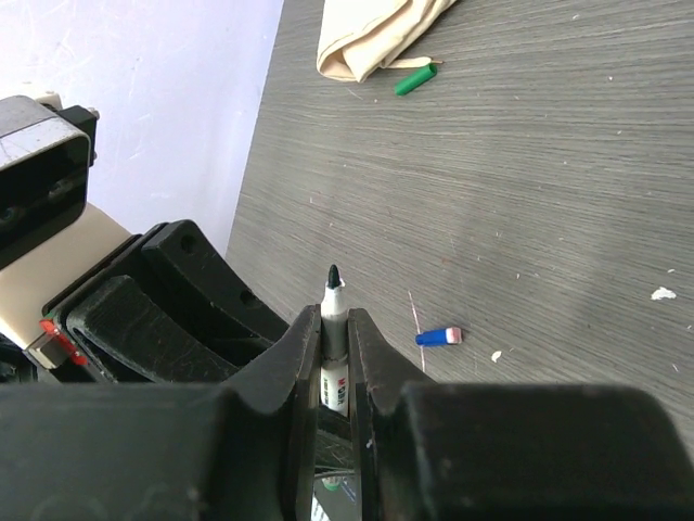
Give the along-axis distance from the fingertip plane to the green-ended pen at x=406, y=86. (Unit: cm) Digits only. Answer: 28.7
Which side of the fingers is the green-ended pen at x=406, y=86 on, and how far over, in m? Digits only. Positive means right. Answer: 0.060
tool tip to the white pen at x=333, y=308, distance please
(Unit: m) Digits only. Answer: 0.024
